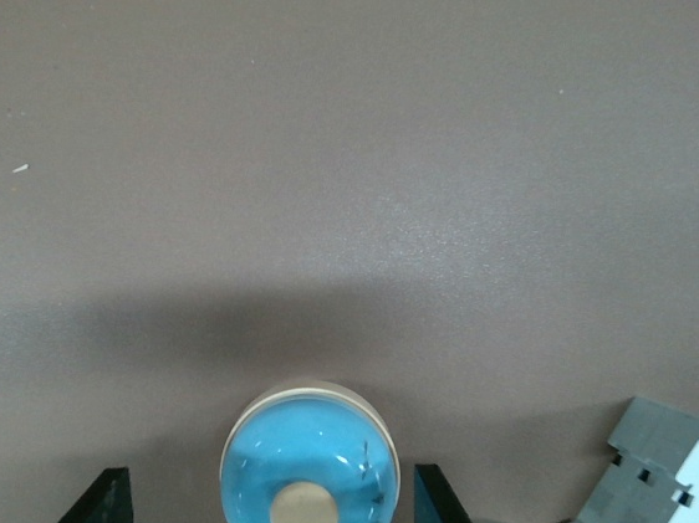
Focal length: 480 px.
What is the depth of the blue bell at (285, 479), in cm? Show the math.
Actual size: about 5.5 cm
Edges: (220, 479), (398, 479)
Apparent size = 398 - 220 = 178 px
Distance = focal length * actual size / apparent size = 480 * 5.5 / 178 = 14.8 cm
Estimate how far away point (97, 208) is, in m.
0.180
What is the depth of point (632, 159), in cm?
16.9
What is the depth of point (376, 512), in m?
0.145
